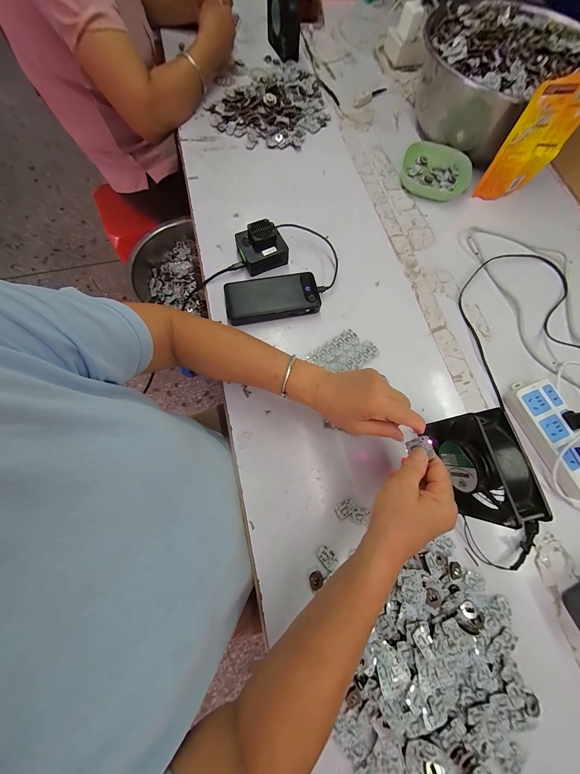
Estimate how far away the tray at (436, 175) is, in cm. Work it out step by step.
Edges: (400, 171), (472, 171)
Actual size ≈ 15.9 cm
Size in the image = 472 − 400 = 72 px
Focal length ≈ 250 px
Distance = focal length × actual size ÷ size in the image = 250 × 15.9 ÷ 72 = 55.2 cm
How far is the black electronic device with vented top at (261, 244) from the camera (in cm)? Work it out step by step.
Edges: (252, 222), (271, 269)
Actual size ≈ 9.0 cm
Size in the image = √((271 − 252)² + (269 − 222)²) = 51 px
Distance = focal length × actual size ÷ size in the image = 250 × 9.0 ÷ 51 = 44.1 cm
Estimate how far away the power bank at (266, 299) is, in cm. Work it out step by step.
Edges: (225, 306), (318, 290)
Actual size ≈ 16.3 cm
Size in the image = √((318 − 225)² + (306 − 290)²) = 94 px
Distance = focal length × actual size ÷ size in the image = 250 × 16.3 ÷ 94 = 43.4 cm
